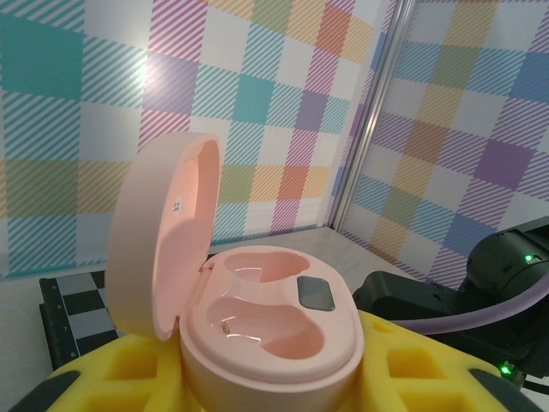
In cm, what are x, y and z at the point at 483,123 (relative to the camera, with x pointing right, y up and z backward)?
(46.6, 18.3, -72.8)

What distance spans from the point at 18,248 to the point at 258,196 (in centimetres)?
45.8

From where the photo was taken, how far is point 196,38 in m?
0.545

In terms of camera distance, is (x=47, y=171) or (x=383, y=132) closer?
(x=47, y=171)

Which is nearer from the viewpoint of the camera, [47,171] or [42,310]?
[42,310]

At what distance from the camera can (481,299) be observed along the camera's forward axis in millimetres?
241

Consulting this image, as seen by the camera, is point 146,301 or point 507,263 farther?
point 507,263

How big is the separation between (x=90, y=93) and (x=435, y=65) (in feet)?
2.437

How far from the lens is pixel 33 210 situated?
1.605ft

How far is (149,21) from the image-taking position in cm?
49.1

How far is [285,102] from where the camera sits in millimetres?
721

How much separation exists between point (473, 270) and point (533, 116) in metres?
0.609

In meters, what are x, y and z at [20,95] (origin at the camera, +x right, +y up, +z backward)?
(-0.321, 0.143, -0.429)

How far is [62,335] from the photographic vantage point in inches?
13.96

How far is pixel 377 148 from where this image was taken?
91.7cm

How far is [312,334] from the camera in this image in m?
0.069

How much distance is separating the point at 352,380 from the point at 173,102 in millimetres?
570
